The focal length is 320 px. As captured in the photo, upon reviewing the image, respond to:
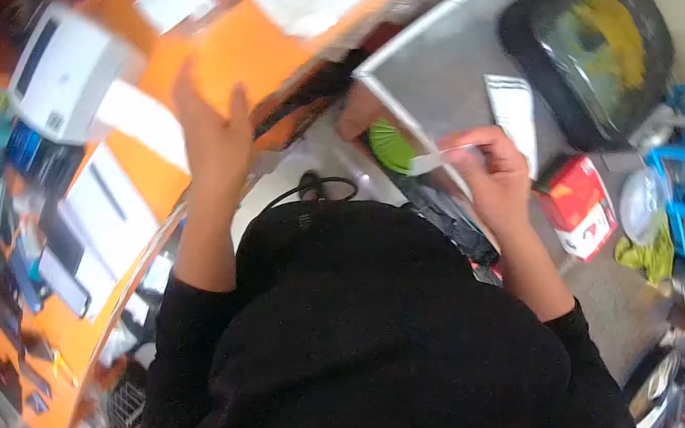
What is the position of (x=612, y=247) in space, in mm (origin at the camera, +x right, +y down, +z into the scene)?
(597, 62, 514)

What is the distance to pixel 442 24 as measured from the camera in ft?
1.419

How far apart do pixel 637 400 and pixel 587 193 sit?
0.850 metres

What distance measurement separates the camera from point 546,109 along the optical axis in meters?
0.453

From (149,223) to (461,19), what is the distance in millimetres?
613

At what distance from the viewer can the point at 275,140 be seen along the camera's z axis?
1047 mm

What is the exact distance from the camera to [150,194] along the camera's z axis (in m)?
0.435

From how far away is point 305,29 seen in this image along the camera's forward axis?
43.8cm

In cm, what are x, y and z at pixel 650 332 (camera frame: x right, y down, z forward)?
(91.8, 33.8, 55.6)

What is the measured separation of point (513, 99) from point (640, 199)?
0.382 metres

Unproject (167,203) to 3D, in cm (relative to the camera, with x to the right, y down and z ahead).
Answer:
(-27.4, -2.0, 44.3)

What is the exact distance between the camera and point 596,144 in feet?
1.539

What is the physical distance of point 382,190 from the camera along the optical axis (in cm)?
125.4

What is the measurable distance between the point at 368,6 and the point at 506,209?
1.250 ft

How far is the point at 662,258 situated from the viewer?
0.507 meters

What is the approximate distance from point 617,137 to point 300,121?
37.94 inches

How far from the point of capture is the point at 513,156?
258mm
